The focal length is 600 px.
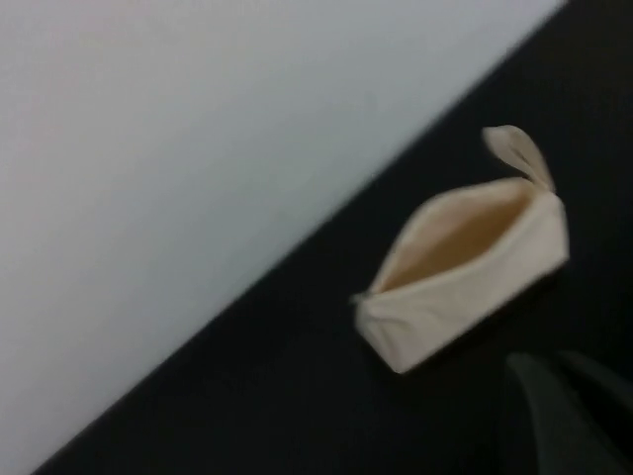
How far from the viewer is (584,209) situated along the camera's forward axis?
23.91 inches

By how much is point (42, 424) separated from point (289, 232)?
32.0cm

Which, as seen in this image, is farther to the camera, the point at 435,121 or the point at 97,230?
the point at 435,121

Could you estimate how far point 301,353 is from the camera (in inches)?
23.97

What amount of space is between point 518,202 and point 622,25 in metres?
0.396

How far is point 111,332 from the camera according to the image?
0.589m

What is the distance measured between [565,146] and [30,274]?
0.554 metres

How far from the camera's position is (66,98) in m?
0.446

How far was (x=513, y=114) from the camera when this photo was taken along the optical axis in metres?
0.720

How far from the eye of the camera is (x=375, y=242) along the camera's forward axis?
66.6 centimetres

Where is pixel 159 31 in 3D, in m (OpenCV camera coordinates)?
(-0.118, -0.166, 0.466)

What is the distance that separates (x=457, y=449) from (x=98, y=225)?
36.4 centimetres

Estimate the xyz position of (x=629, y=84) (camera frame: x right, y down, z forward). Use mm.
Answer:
(364, -185, 692)

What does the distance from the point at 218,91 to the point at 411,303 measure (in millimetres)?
252

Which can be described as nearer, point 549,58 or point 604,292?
point 604,292

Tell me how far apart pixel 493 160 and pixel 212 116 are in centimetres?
33.5

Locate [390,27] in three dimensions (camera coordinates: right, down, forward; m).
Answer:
(0.081, -0.230, 0.631)

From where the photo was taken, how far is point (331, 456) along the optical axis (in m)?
0.541

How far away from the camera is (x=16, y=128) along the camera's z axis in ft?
1.420

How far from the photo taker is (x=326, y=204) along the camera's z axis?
0.702 m
